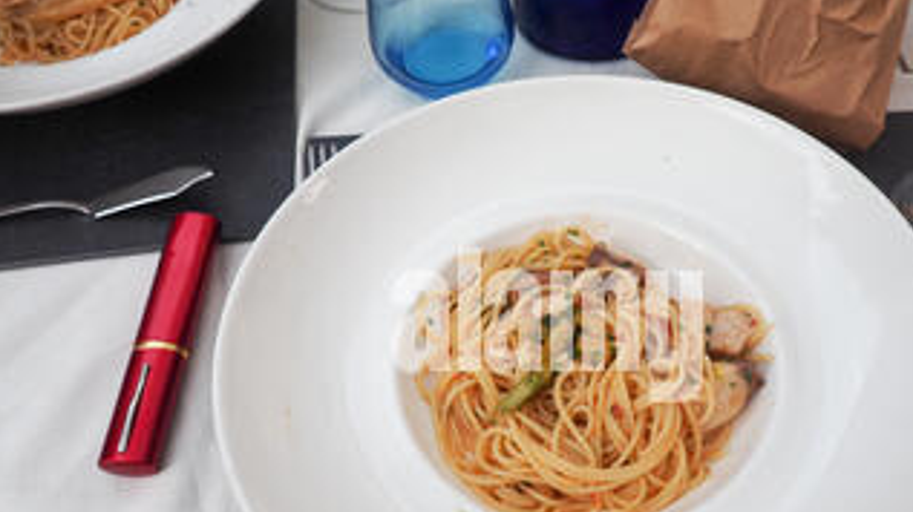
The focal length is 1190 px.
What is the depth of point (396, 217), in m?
0.52
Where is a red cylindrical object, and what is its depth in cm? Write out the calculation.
Position in the image: (159, 349)
Endpoints: (125, 473), (200, 214)
Apparent span = sqrt((200 - 125)**2 + (473 - 214)**2) = 270 px
Actual span ~ 11.0 cm
Distance from the camera = focal length * actual span / apparent span = 1190 * 11.0 / 270 = 48.5 cm
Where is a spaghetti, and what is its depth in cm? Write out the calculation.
Position in the image: (580, 404)
Endpoints: (419, 372), (738, 412)
Apparent span = sqrt((738 - 419)**2 + (412 - 372)**2) = 321 px
Actual span ~ 13.8 cm
Distance from the camera = focal length * actual span / apparent span = 1190 * 13.8 / 321 = 51.2 cm
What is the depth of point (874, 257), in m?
0.48
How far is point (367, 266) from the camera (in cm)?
50.5
